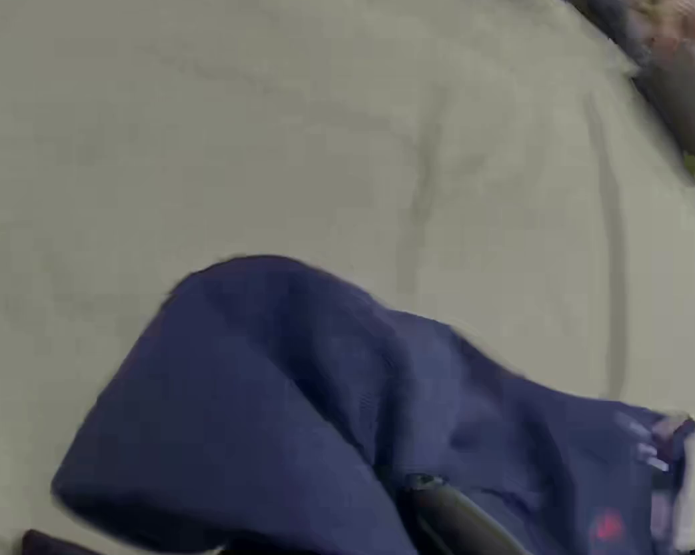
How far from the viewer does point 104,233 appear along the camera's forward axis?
24.6 centimetres

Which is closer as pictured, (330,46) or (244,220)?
(244,220)

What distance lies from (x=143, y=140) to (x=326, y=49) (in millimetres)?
217

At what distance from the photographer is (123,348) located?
0.740ft

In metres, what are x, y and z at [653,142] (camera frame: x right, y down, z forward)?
(0.612, -0.286, 0.570)

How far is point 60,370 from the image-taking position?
20.8 centimetres

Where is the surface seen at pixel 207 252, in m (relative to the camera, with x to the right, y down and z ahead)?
(-0.101, -0.019, 0.263)

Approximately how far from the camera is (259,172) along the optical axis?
0.29m

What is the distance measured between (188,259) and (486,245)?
25.3 cm

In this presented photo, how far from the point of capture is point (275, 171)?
29.9 centimetres

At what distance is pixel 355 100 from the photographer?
1.146 feet

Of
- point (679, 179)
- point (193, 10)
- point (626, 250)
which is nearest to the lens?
point (193, 10)

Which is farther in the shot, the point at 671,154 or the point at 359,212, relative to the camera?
the point at 671,154

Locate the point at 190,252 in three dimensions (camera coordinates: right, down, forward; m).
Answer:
(-0.113, -0.018, 0.259)

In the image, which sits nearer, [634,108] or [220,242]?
[220,242]

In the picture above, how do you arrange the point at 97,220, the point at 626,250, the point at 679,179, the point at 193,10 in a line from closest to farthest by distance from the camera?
the point at 97,220 < the point at 193,10 < the point at 626,250 < the point at 679,179

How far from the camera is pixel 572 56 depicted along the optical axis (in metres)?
0.57

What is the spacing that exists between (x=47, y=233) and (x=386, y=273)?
270 millimetres

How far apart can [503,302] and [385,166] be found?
6.34 inches

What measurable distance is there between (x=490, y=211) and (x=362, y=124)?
0.15m

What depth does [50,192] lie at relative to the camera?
0.24 metres

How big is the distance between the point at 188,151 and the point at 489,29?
502 millimetres

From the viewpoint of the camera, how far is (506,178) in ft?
1.22
